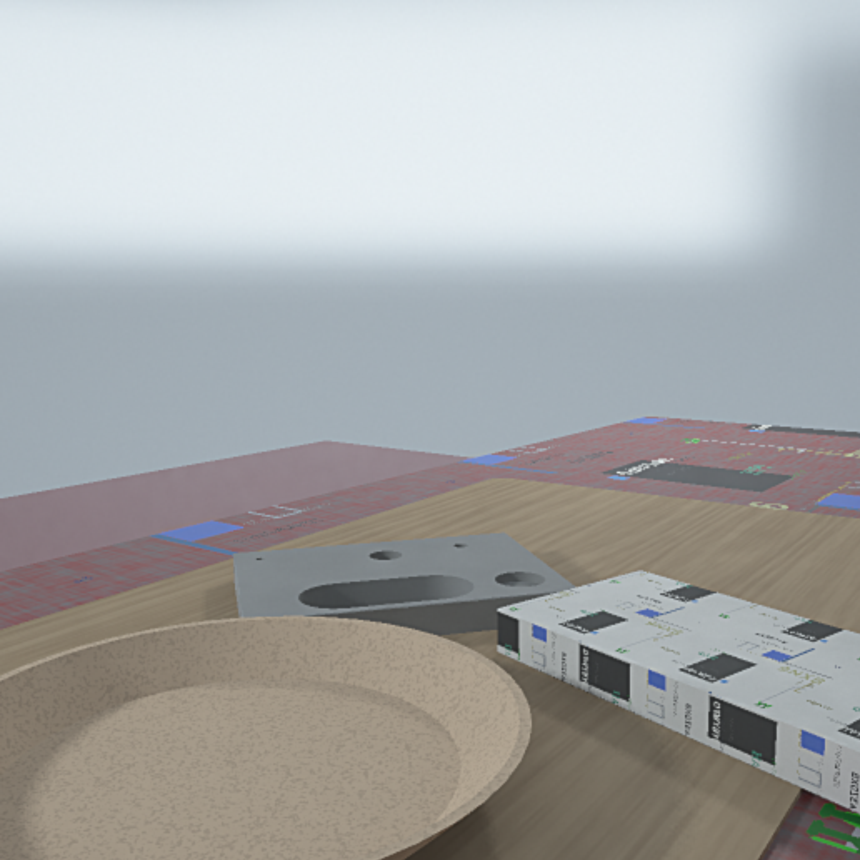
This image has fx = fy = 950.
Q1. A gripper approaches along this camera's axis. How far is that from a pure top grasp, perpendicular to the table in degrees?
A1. 82°.

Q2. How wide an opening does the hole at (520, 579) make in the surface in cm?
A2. 2.8 cm.

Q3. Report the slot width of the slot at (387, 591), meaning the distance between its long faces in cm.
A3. 4.3 cm.

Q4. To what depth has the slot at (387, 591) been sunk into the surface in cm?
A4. 1.5 cm.

